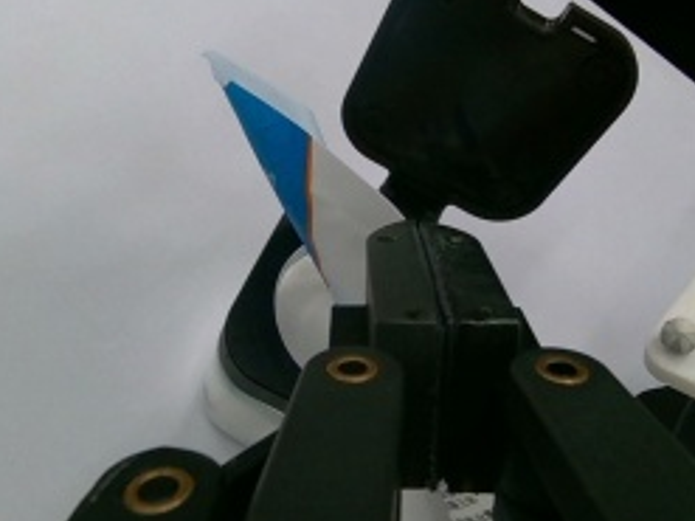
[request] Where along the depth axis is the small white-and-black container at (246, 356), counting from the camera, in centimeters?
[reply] 17.4 cm.
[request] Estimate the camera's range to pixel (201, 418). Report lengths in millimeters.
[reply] 242 mm.
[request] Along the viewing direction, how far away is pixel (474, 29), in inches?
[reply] 6.7 in.
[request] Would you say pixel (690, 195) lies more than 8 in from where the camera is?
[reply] Yes.
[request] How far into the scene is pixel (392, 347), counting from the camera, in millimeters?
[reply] 85 mm.
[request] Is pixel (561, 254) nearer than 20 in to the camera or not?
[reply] Yes.
